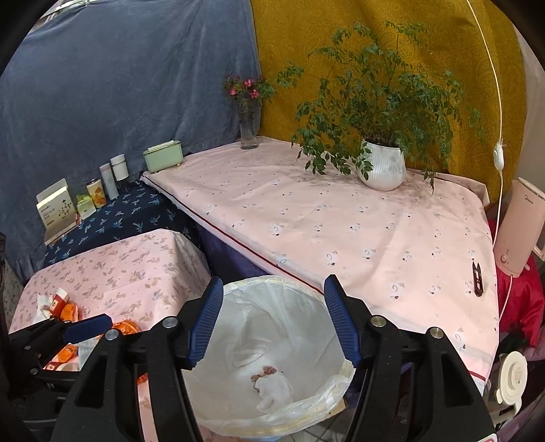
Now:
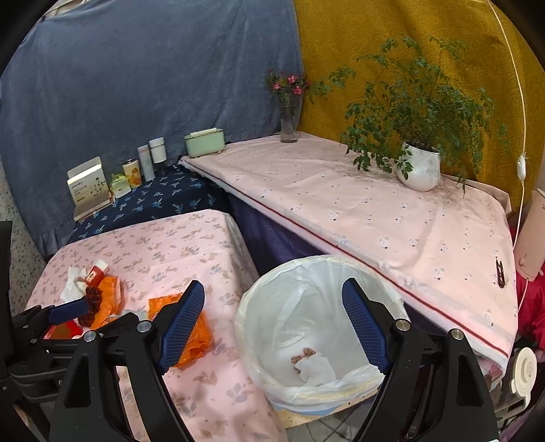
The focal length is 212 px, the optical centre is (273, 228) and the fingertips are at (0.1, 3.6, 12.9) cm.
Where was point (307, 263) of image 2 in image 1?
[245, 286]
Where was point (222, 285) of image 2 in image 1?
[161, 312]
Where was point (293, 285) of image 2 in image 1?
[235, 307]
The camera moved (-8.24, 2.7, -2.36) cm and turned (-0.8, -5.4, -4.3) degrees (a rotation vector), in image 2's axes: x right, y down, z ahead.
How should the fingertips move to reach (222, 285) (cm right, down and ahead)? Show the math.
In image 1: (161, 312)
Lens distortion: too large to triangulate
Estimated depth ≈ 34.5 cm
Right of the camera ≈ -8.7 cm
Down from the camera ≈ 9.8 cm
Offset = (right, down, depth) − fingertips = (-8.7, 9.8, 34.5) − (0.1, 3.6, 12.9) = (-8.8, 6.2, 21.6) cm
If I closed now, would that point be between the fingertips? no
